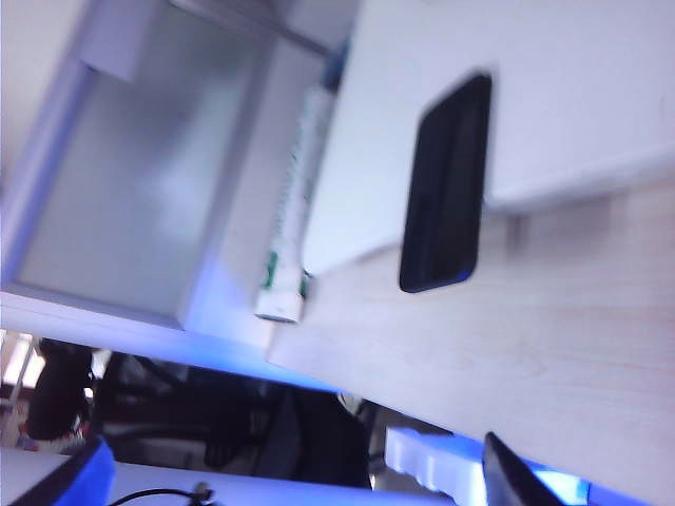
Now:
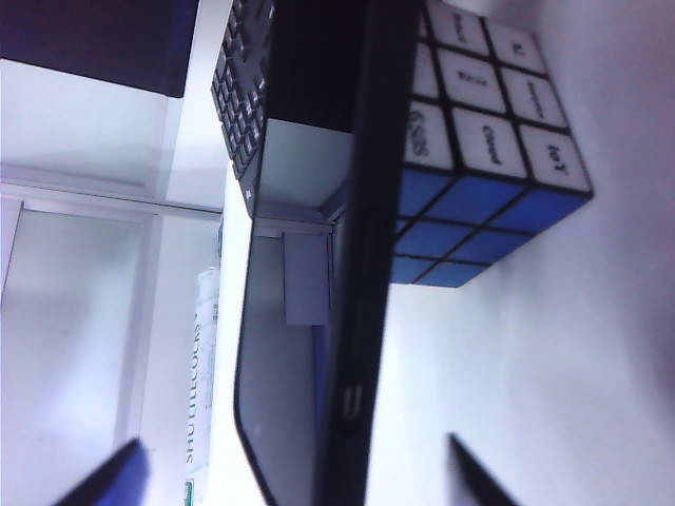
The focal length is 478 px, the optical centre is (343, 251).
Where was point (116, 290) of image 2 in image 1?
[226, 96]
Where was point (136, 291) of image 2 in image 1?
[243, 102]
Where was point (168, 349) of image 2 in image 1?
[261, 159]
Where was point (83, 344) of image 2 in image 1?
[192, 133]
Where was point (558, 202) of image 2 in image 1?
out of view
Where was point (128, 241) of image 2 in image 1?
[243, 56]
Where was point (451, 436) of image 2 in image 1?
on the gripper
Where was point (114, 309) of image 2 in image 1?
[222, 111]
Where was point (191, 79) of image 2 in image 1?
out of view
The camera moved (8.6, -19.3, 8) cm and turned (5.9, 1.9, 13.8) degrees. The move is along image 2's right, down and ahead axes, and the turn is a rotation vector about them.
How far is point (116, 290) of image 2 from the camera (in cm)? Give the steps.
Same point in image 1: (226, 96)
Lens distortion: small
Corrected for the turn = (226, 96) rotated by (-5.9, -1.9, -13.8) degrees = (185, 181)
Disparity in y = 181 - 290 = -109 px
Pixels from centre = 181 - 251 = -70 px
Depth = (focal length · move down - pixels from centre · move ahead) / disparity = (478 · (-19.3) - (-70) · 8) / (-109) = (-9225.4 - (-560)) / (-109) = -8665.4 / (-109) = 79.5 cm
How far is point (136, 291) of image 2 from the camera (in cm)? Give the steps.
Same point in image 1: (243, 102)
Lens distortion: small
Corrected for the turn = (243, 102) rotated by (-5.9, -1.9, -13.8) degrees = (203, 182)
Disparity in y = 182 - 291 = -109 px
Pixels from centre = 182 - 251 = -69 px
Depth = (focal length · move down - pixels from centre · move ahead) / disparity = (478 · (-19.3) - (-69) · 8) / (-109) = (-9225.4 - (-552)) / (-109) = -8673.4 / (-109) = 79.6 cm
